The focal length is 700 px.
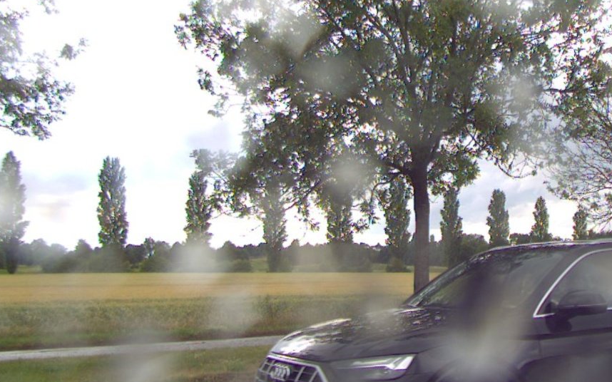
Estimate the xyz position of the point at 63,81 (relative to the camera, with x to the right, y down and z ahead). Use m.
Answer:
(-5.39, -2.33, 16.66)

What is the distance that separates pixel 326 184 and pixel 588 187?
13.2 m

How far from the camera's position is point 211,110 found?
21488 mm

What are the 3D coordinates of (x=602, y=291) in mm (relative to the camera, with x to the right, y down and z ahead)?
(2753, 893, 6233)

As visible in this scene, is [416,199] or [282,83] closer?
[282,83]

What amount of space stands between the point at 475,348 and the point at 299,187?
1474 cm

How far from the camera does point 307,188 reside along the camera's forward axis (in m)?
21.7

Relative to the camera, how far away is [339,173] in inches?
775

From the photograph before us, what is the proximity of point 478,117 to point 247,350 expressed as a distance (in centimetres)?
767

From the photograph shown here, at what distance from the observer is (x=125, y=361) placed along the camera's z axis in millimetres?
10993

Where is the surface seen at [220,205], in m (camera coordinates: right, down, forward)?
(-2.14, 0.38, 18.10)

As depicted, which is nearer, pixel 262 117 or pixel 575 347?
pixel 575 347

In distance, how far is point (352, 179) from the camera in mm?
20680

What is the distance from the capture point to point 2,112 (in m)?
15.8

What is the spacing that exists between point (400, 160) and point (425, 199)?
4.36 ft

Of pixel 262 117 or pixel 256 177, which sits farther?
pixel 262 117

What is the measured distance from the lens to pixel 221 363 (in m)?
10.1

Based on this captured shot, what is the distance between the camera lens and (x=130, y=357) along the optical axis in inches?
442

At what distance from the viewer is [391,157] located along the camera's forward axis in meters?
20.2

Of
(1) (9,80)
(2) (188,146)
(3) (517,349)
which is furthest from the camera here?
(2) (188,146)

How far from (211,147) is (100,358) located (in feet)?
27.7

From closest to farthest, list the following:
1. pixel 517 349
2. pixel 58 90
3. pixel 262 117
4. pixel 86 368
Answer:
pixel 517 349
pixel 86 368
pixel 58 90
pixel 262 117

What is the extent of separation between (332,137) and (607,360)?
49.3ft
